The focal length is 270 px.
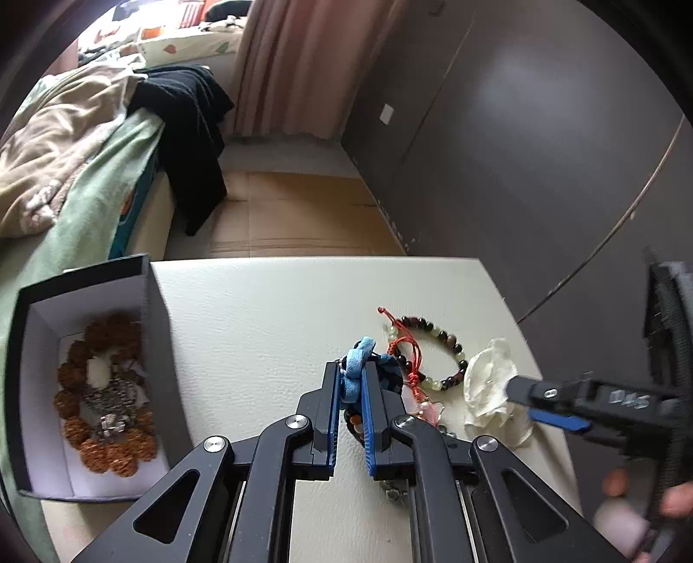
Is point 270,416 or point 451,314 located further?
point 451,314

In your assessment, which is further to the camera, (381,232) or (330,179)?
(330,179)

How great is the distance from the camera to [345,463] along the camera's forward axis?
5.36 inches

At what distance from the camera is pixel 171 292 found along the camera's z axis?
0.161 meters

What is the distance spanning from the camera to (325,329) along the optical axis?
185 millimetres

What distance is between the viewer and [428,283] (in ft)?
0.794

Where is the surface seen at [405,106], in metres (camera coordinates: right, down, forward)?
(0.231, -0.796, 0.862)

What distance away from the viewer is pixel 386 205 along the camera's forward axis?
1077 millimetres

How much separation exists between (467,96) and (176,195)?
0.928 m

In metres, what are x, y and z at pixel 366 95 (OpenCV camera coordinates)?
(0.093, -1.094, 1.107)

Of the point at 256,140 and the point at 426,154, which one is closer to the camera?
the point at 426,154

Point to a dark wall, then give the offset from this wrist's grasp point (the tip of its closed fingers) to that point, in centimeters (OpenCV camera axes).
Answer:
(520, 152), offset (43.4, -41.2, 36.2)

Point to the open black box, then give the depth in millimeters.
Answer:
(147,303), 96 millimeters

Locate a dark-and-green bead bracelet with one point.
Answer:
[438,338]

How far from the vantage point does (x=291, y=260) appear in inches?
8.31

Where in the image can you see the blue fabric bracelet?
(357,349)

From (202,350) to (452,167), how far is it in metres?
0.842

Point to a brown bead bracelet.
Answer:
[76,432]

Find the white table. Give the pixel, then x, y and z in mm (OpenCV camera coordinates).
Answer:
(260, 312), at (-61, 8, 177)

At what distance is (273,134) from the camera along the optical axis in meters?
1.229

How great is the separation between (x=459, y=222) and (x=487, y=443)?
781 mm

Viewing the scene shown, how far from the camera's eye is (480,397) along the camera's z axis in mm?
177

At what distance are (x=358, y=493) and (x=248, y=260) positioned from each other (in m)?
0.182
